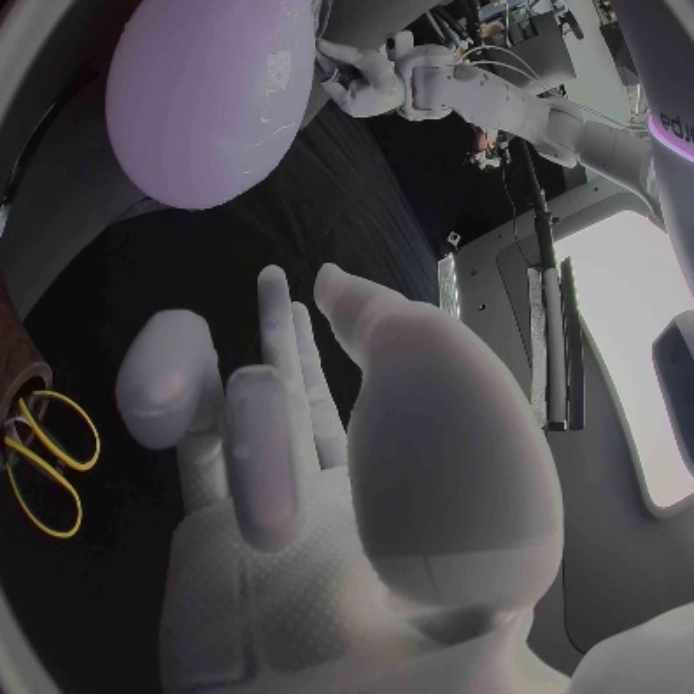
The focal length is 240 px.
Would the point at (193,291) be more than 50 cm from the camera in this shot? Reply YES or NO.
YES
Let me check the distance from the point at (489,232) to the point at (274,223). Measure in centimeters. No need to be exact.
about 271 cm
What is the depth value of the point at (454,283) (centimeters)? No need to be exact.
about 246 cm
The point at (274,223) vs the point at (489,232), which is nearer the lens?
the point at (274,223)
closest to cam between the point at (363,165) and the point at (309,269)?
the point at (309,269)
How much distance separates the camera from the point at (565,354) (centimeters)? No need to be exact.
about 42 cm
